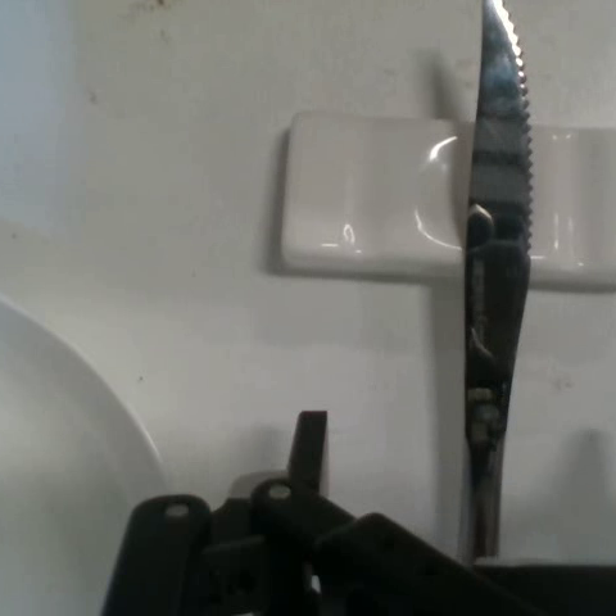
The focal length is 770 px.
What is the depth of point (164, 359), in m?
0.226
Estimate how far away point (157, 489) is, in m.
0.202
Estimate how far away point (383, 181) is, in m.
0.215
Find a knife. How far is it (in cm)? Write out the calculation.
Pixel: (497, 256)
Opposite edges: (464, 279), (527, 281)
Apparent size = √((527 − 464)² + (281 − 279)²) = 63 px
Physical size ≈ 1.7 cm
Distance = focal length × physical size / apparent size = 770 × 1.7 / 63 = 20.8 cm
